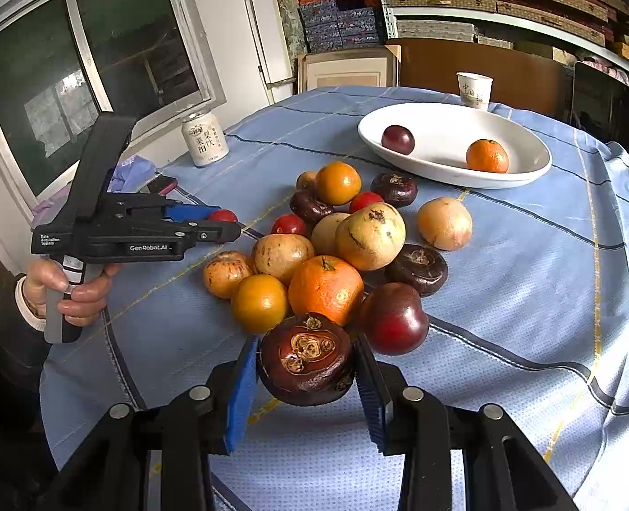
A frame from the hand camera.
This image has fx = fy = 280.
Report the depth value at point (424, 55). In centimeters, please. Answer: That's 102.3 cm.
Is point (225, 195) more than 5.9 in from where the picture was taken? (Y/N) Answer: Y
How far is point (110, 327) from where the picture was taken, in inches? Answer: I'd say 7.5 in.
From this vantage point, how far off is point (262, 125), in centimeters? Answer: Depth: 52.9 cm.
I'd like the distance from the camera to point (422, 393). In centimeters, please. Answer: It's about 7.2 cm away.
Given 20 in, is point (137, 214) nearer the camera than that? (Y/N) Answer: Y
